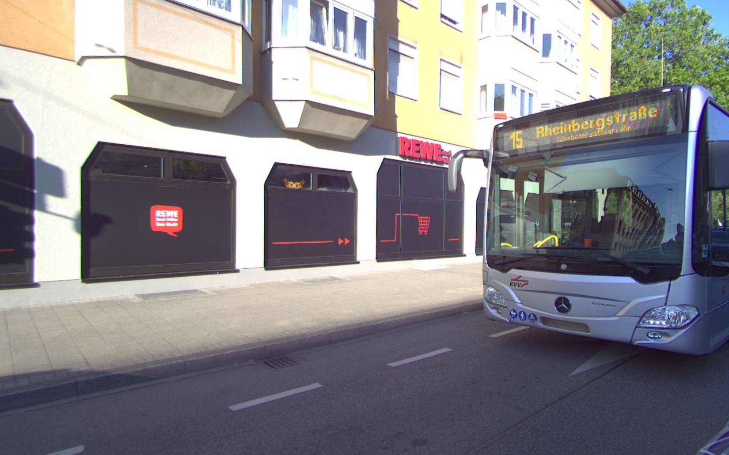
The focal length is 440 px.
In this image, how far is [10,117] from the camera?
23.2 ft

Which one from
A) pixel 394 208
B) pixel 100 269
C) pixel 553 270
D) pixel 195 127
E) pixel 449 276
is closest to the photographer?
pixel 553 270

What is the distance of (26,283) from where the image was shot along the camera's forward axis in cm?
720

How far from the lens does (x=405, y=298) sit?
27.4 ft

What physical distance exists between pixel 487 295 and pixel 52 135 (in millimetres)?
7516

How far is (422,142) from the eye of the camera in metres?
13.8

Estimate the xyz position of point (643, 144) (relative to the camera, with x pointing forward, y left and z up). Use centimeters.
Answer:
(468, -296, 84)

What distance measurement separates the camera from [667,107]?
4535 millimetres

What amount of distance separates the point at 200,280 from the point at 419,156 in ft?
25.1

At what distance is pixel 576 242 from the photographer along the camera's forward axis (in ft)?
17.6

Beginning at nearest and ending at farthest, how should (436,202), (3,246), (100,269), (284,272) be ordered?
(3,246), (100,269), (284,272), (436,202)

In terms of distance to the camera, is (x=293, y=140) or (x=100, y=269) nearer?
(x=100, y=269)

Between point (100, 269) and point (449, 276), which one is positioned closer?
point (100, 269)

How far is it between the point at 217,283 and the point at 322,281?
2375 millimetres

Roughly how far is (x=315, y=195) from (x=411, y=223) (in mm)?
3742

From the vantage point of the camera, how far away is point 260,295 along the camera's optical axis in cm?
845

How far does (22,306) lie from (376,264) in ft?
26.7

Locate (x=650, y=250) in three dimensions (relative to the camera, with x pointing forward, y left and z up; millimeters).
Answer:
(4514, -2928, -232)

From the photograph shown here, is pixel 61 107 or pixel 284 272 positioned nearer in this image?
pixel 61 107

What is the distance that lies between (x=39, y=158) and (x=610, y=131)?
8513mm

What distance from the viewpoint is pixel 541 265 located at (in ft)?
17.6

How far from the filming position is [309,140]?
433 inches

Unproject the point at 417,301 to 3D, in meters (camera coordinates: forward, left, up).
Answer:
(8.12, -0.98, -1.32)
